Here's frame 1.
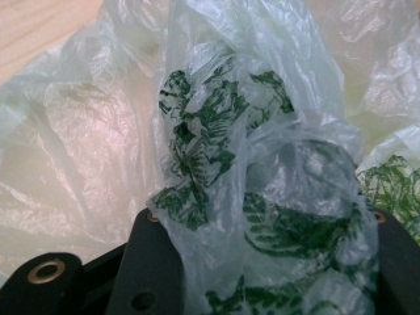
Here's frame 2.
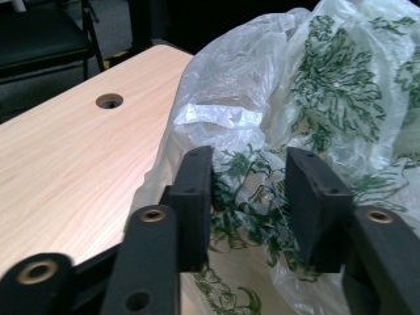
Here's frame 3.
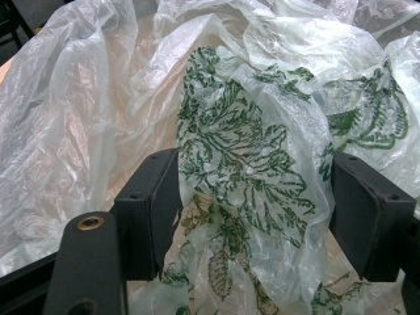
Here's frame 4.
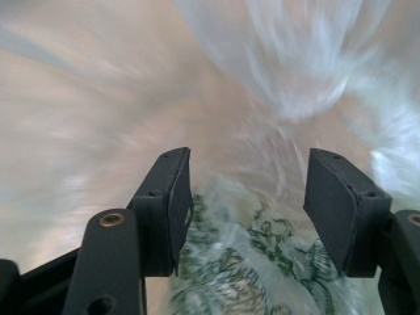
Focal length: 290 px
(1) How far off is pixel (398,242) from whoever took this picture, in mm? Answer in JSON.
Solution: {"value_mm": 62}
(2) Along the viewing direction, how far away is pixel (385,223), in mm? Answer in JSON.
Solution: {"value_mm": 72}
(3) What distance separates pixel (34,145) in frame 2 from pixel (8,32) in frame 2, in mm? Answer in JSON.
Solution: {"value_mm": 937}
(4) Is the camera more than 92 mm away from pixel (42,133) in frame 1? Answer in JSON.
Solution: {"value": true}
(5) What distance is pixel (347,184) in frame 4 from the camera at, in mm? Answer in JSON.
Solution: {"value_mm": 79}
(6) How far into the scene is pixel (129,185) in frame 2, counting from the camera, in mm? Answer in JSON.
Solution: {"value_mm": 417}
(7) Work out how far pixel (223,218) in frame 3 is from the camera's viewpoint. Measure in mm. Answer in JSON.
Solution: {"value_mm": 103}
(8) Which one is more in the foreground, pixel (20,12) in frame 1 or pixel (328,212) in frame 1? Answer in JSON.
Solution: {"value": "pixel (328,212) in frame 1"}
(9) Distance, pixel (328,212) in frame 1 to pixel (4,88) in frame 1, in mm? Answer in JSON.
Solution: {"value_mm": 202}
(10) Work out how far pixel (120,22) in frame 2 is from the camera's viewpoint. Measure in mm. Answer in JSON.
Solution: {"value_mm": 2140}
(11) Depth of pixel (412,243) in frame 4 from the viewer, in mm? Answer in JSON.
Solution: {"value_mm": 58}
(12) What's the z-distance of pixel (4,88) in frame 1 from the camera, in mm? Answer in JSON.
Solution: {"value_mm": 183}
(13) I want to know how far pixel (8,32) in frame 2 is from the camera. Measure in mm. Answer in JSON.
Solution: {"value_mm": 1116}
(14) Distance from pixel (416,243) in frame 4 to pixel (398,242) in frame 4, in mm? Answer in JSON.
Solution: {"value_mm": 5}
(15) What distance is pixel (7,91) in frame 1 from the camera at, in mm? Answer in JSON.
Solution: {"value_mm": 182}
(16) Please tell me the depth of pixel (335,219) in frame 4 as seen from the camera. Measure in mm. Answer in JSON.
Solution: {"value_mm": 85}
